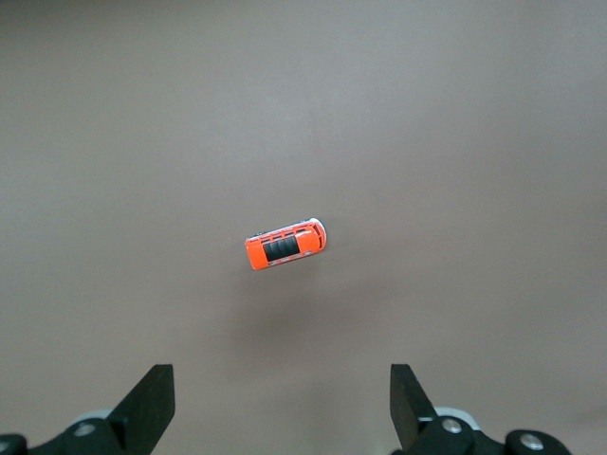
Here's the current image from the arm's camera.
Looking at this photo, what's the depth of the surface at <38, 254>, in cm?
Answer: 59.4 centimetres
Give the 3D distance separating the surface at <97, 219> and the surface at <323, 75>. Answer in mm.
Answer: 423 millimetres
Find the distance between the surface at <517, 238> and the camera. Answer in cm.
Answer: 59.5 centimetres
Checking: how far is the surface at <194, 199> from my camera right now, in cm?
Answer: 58.2 centimetres
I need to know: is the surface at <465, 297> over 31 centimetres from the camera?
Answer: Yes
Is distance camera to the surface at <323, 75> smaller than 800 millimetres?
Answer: Yes
